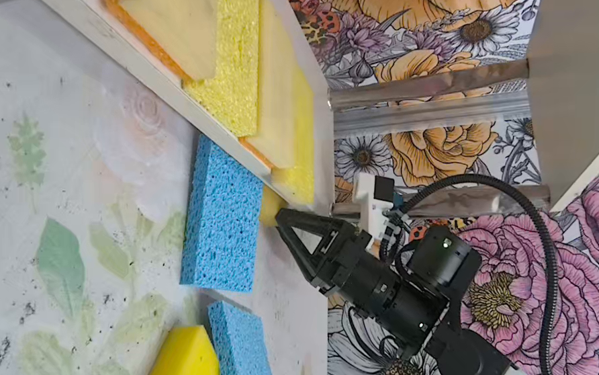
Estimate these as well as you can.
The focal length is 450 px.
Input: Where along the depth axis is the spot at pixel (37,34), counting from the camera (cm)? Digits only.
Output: 25.3
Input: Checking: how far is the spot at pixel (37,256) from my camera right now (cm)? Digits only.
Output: 24.0
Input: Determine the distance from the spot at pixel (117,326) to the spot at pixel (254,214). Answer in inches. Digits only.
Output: 6.8
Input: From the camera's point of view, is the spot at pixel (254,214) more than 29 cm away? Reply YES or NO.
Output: YES
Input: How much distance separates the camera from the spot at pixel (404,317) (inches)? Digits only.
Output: 19.3
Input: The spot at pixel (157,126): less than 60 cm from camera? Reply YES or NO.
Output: YES
